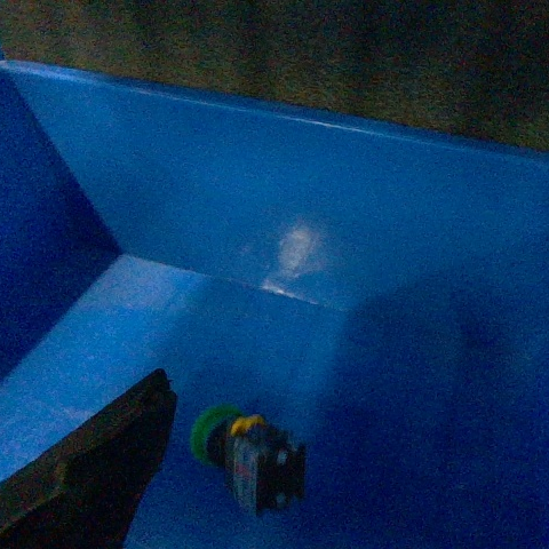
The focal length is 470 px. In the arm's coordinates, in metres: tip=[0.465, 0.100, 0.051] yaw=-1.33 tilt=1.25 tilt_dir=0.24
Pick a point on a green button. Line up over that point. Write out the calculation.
Green button: pixel (245, 452)
Where the gripper would land: below the image
Gap right in the image: about -0.051 m
Gap up in the image: about 0.040 m
Image right, in the arm's axes = (cos(yaw), sin(yaw)) = (cos(-1.33), sin(-1.33)) = (0.238, -0.971)
Image up, in the arm's axes = (-sin(yaw), cos(yaw)) = (0.971, 0.238)
Move = gap right * image right + gap up * image up = -0.051 * (0.238, -0.971) + 0.040 * (0.971, 0.238) = (0.027, 0.059) m
Goal = tip + move = (0.465, 0.100) + (0.027, 0.059) = (0.492, 0.159) m
Distance to move = sqrt(0.027^2 + 0.059^2) = 0.065 m
Lined up before moving (within 0.02 m)? 0.065 >= 0.02, so no
